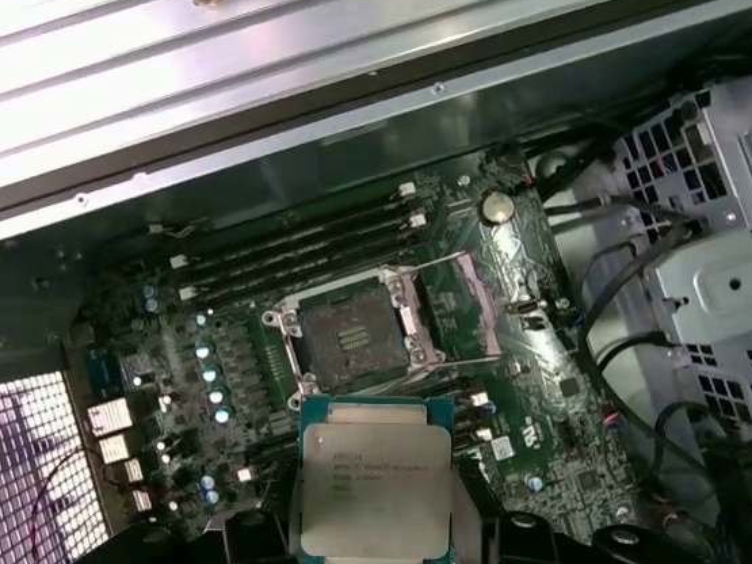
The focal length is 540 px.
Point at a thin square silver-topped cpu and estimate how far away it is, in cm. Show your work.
Location: (376, 479)
Endpoints: (374, 558), (377, 423)
Apparent span = √((377 - 374)² + (558 - 423)²) = 135 px
Real span ≈ 3.8 cm
Depth = focal length · real span / apparent span = 540 · 3.8 / 135 = 15.2 cm
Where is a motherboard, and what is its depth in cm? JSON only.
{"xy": [418, 282], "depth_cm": 34.4}
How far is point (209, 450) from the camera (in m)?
0.336
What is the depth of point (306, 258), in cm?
34.3
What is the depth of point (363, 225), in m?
0.344
